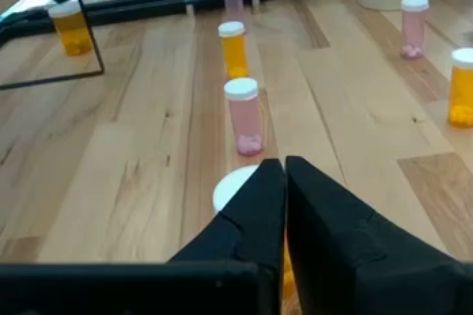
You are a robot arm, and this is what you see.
[request] Tell me how far the end effector's fingertips are from the white cap at (469, 57). I need it in meters. No need to be exact.
[reply] 0.29
